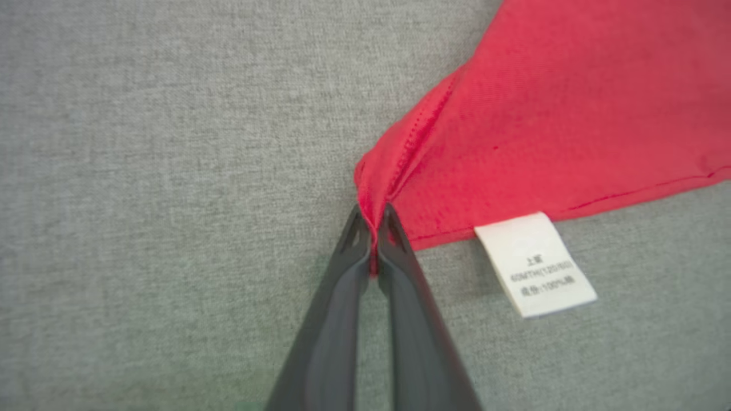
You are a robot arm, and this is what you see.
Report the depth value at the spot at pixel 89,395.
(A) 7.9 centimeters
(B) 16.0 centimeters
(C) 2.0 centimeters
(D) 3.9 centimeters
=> (A)
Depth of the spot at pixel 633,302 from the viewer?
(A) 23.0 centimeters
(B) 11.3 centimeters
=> (B)
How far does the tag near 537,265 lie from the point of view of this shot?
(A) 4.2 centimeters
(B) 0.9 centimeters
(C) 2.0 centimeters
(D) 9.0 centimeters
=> (D)
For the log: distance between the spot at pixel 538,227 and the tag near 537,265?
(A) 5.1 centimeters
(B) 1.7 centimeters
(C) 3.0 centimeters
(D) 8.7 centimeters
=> (B)
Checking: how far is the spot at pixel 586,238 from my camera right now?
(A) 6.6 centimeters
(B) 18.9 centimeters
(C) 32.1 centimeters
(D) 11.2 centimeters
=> (D)
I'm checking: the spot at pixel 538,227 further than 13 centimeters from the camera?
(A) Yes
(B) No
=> (B)
